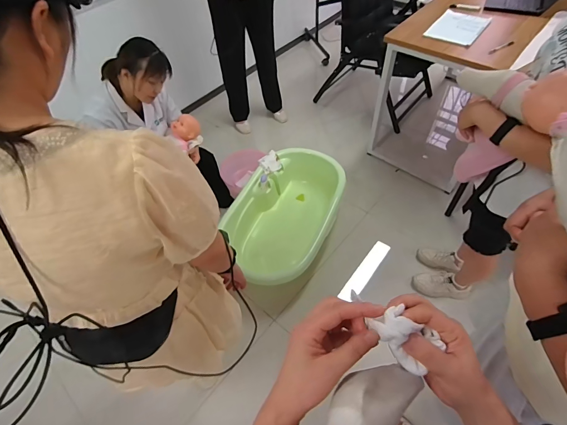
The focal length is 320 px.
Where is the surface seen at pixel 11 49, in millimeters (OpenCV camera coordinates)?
(-296, -178, 351)

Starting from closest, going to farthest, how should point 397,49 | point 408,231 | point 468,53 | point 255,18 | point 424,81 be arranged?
point 468,53
point 397,49
point 255,18
point 408,231
point 424,81

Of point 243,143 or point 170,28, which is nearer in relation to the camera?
point 170,28

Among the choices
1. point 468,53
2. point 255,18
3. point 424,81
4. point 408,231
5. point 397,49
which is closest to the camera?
point 468,53

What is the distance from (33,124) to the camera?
37.1cm

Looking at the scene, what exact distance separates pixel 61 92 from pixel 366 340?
53.40 inches

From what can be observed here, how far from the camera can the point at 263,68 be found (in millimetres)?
2082

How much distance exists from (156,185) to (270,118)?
1991mm

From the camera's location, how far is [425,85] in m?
2.18

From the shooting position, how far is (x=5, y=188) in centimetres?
37.3

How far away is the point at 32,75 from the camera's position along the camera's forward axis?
1.237 feet

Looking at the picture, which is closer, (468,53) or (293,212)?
(468,53)

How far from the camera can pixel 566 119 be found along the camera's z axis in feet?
1.33

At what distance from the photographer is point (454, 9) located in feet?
5.06

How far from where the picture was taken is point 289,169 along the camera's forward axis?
1845 mm

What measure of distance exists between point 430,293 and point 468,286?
167 millimetres

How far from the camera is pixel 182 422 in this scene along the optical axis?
1.22 meters

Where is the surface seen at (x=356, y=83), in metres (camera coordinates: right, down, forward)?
(0.592, -1.046, 2.606)

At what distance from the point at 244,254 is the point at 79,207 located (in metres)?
1.24

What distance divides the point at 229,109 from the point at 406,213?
53.05 inches

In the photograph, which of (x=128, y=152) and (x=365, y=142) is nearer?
(x=128, y=152)

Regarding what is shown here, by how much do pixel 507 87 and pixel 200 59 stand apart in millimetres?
1768

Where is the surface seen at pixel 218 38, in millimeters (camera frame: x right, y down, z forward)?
(-371, -996, 1844)
